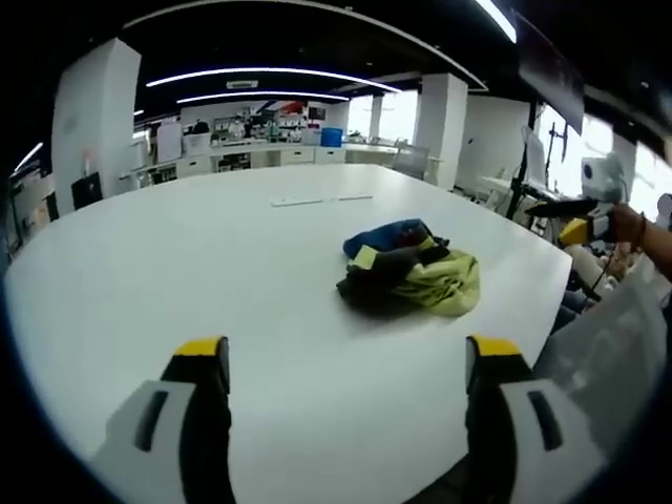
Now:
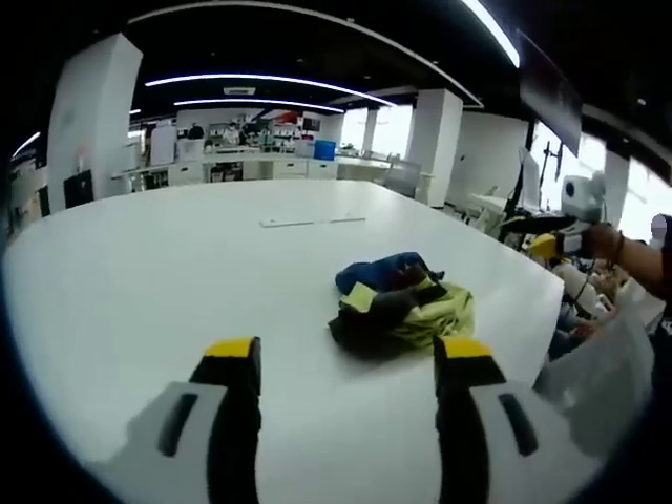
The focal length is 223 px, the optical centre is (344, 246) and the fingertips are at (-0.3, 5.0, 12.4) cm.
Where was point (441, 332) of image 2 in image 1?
[446, 291]
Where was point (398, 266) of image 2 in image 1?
[402, 230]
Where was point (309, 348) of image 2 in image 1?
[316, 310]
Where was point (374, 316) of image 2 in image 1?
[377, 273]
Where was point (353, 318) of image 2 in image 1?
[361, 279]
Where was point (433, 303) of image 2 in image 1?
[436, 263]
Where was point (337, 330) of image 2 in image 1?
[345, 290]
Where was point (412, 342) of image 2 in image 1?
[417, 301]
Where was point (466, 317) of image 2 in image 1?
[472, 282]
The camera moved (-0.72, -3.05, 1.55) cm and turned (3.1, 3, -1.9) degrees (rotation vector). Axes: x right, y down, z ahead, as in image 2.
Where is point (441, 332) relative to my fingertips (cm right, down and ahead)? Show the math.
Match in image 1: (446, 291)
Lens distortion: too large to triangulate
Depth ≈ 23.9 cm
Right of the camera ≈ 11.9 cm
Down from the camera ≈ 10.5 cm
Offset = (right, down, depth) - fingertips = (11.9, 10.5, 23.9) - (-0.3, 5.0, 12.4) = (12.2, 5.5, 11.5) cm
Would closing now pinch that exact spot? no
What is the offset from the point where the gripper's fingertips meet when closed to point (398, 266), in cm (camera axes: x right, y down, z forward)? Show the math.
Match in image 1: (402, 230)
Lens distortion: small
With the camera's turn undone = (402, 230) rotated by (-3.1, -3, 1.9) degrees = (390, 244)
Parallax in y = 244 - 266 = -22 px
Pixels from centre = 244 - 246 = -2 px
Depth = (focal length · move down - pixels from centre · move ahead) / parallax = (223 · (-3.05) - (-2) · 1.55) / (-22) = (-680.15 - (-3.1)) / (-22) = -677.05 / (-22) = 30.8 cm
Right of the camera = (x - centre x) · depth / focal length = (398 - 344) · 30.8 / 223 = 7.5 cm
Down from the camera = (y - centre y) · depth / focal length = (266 - 246) · 30.8 / 223 = 2.8 cm
Offset = (right, down, depth) - fingertips = (7.5, 2.8, 30.8) - (-0.3, 5.0, 12.4) = (7.8, -2.2, 18.4) cm
Would closing now pinch that exact spot? no
